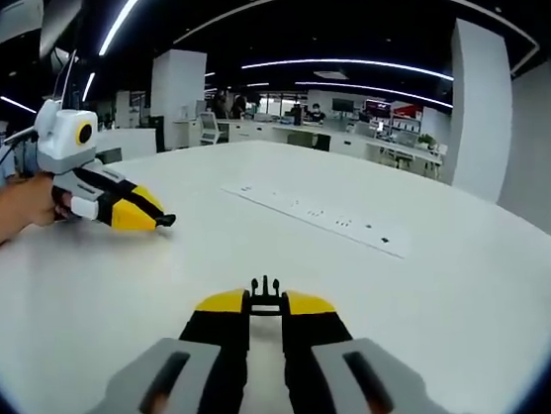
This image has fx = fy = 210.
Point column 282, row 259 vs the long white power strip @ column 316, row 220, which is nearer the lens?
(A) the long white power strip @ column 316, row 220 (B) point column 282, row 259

(B) point column 282, row 259

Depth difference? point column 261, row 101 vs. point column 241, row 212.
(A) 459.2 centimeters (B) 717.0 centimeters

(A) 459.2 centimeters

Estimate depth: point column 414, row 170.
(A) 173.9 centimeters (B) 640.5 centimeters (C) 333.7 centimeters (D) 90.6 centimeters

(C) 333.7 centimeters

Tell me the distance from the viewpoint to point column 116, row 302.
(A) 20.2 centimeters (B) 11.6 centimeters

(B) 11.6 centimeters

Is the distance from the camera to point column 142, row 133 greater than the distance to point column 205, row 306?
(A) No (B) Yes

(B) Yes

